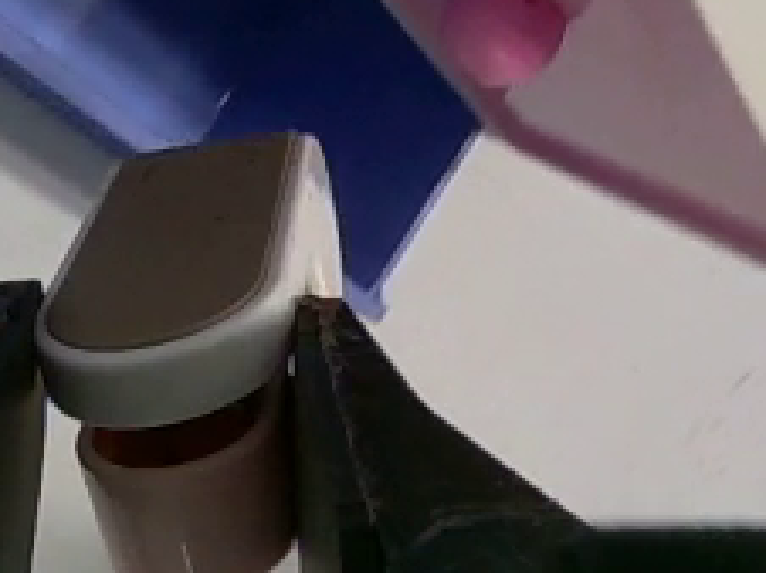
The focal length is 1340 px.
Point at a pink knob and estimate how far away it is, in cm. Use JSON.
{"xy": [503, 25], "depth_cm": 20.5}
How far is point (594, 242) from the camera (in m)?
0.517
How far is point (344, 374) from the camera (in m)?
0.114
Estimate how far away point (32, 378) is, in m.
0.139
